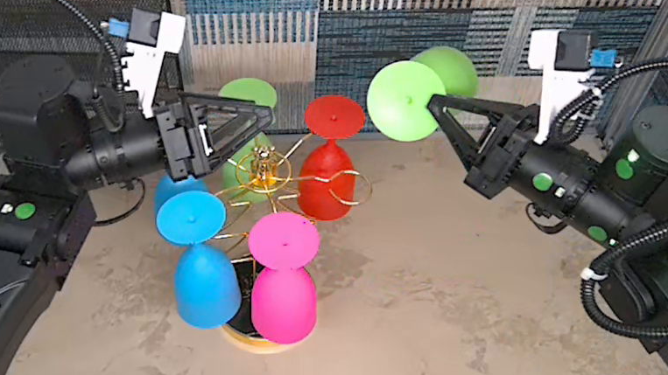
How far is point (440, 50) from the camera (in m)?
0.745
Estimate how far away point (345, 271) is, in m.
1.046
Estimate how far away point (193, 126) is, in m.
0.551
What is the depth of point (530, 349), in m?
0.961
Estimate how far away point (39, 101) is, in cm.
49.2
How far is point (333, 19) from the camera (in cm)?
108.0
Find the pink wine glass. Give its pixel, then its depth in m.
(283, 306), 0.773 m
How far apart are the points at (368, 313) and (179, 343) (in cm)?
28.5
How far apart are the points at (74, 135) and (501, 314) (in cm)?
71.9
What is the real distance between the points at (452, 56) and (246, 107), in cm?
27.3
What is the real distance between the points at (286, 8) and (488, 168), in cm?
60.5
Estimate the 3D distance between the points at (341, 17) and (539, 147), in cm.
59.6
